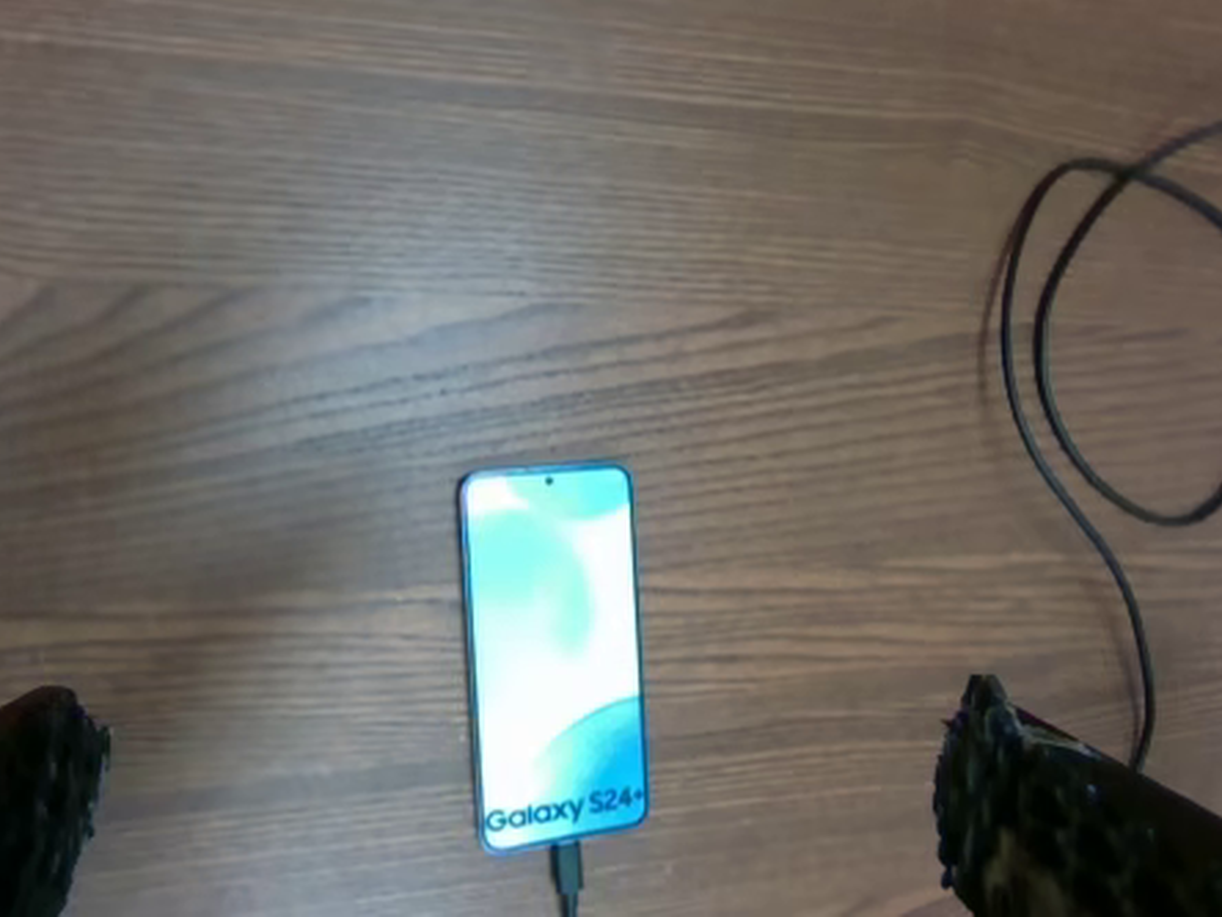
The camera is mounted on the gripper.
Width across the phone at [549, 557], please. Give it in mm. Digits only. 74
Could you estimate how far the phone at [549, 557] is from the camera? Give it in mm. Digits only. 375
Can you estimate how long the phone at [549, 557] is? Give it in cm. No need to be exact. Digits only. 16
